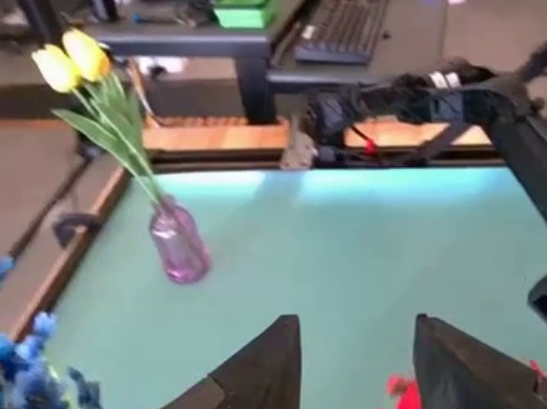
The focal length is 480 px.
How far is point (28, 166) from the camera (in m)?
2.589
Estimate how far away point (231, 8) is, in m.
0.967
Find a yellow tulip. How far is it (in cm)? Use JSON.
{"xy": [83, 49], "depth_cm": 51.5}
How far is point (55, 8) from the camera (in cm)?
222.2
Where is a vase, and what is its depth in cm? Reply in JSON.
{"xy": [175, 234], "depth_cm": 64.1}
